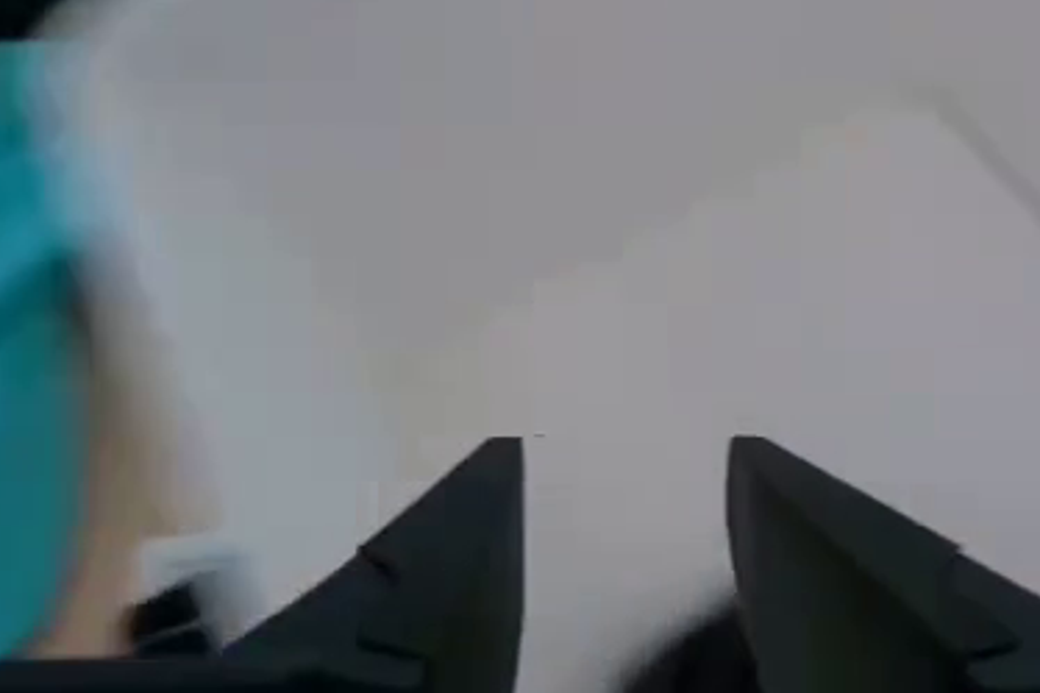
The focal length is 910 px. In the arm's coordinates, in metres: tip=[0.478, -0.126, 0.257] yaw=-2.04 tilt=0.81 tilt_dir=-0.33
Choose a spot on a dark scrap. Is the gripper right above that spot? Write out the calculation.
Dark scrap: at (696, 691)
Going straight down, the gripper lands at: (670, 652)
Gap right in the picture ≈ 0.008 m
Gap up in the picture ≈ -0.014 m
Picture right, in the arm's axes = (cos(yaw), sin(yaw)) = (cos(-2.04), sin(-2.04)) = (-0.452, -0.892)
Picture up, in the arm's axes = (-sin(yaw), cos(yaw)) = (0.892, -0.452)
Move = gap right · picture right + gap up · picture up = 0.008 · (-0.452, -0.892) + (-0.014) · (0.892, -0.452) = (-0.016, -0.001) m
New position = tip + move = (0.478, -0.126) + (-0.016, -0.001) = (0.462, -0.127) m
Distance to move = √((-0.016)² + (-0.001)²) = 0.016 m
Lined up (within 0.02 m)? 0.016 < 0.02, so yes
